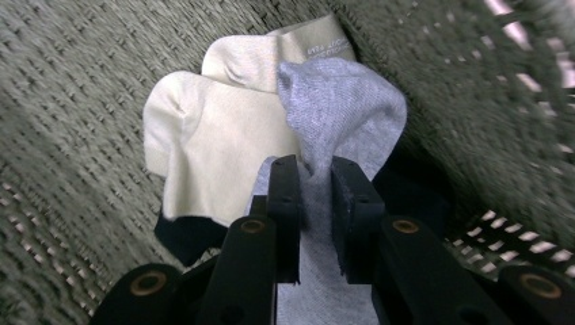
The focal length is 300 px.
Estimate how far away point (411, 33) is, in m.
0.129
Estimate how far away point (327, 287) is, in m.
0.090
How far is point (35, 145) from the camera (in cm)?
20.9
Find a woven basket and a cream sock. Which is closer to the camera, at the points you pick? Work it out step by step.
Woven basket: pixel (473, 56), depth ≈ 10.4 cm
Cream sock: pixel (216, 127), depth ≈ 16.8 cm
Depths: 10.4 < 16.8
Closer: woven basket
